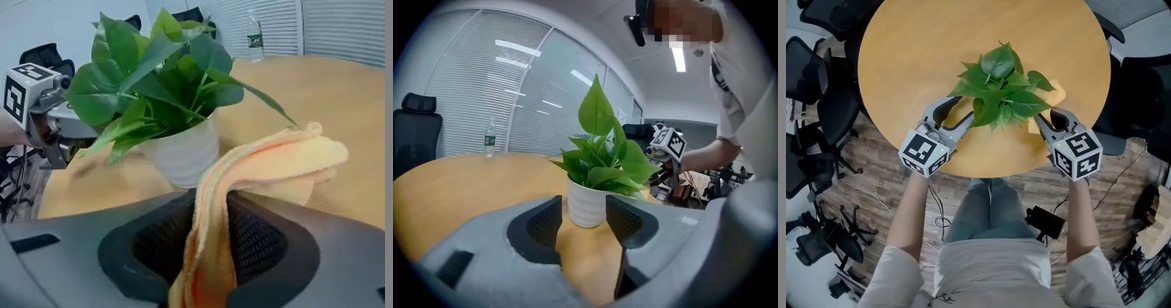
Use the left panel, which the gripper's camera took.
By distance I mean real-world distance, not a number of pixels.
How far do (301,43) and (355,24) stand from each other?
0.977ft

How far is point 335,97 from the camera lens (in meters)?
0.272

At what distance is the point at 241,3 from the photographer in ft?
2.385

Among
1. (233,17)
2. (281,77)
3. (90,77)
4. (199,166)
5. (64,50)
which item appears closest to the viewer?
(90,77)

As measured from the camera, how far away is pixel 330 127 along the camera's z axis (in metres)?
0.228

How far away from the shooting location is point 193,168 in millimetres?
197

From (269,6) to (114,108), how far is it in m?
1.017

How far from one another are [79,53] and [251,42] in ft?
8.014

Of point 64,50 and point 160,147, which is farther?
point 64,50

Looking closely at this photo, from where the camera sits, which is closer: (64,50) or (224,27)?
(224,27)

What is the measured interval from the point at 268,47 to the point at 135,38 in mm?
1001

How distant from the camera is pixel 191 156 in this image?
184 mm

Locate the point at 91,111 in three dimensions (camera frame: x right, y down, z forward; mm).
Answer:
(-104, -38, 153)

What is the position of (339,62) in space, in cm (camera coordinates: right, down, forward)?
(54.2, -30.5, 39.9)

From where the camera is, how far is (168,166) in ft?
0.634

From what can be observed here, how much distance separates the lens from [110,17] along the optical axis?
167.5cm

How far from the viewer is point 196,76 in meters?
0.153

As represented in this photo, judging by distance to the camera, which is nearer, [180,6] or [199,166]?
[199,166]

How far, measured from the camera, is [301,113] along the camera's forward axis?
27.7 cm

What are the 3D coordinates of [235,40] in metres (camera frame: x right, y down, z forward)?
(0.306, -0.805, 0.962)

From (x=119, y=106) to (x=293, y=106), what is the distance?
0.325m

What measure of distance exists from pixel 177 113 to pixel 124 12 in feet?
8.626

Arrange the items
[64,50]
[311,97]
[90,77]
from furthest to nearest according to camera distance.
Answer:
[64,50]
[311,97]
[90,77]
